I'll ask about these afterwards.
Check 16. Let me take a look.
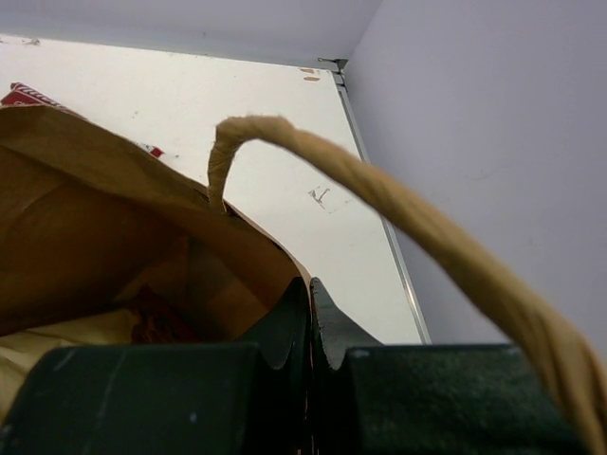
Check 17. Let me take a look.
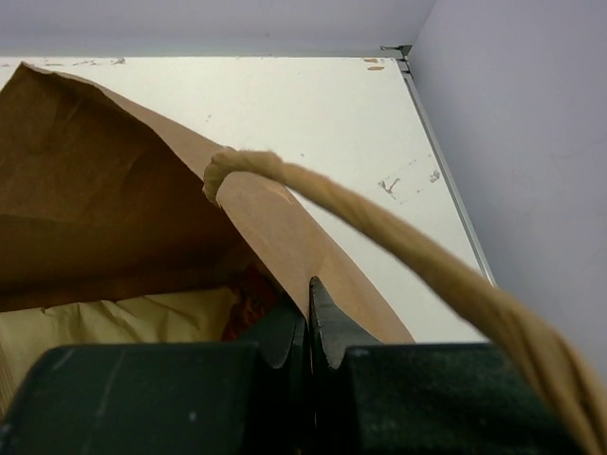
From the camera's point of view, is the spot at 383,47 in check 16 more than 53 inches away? no
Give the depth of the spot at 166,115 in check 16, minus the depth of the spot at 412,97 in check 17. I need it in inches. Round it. -5
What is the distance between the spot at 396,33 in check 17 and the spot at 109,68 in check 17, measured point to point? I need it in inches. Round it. 19
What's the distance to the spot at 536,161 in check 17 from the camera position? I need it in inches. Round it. 18
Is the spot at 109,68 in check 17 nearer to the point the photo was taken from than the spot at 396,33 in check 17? yes
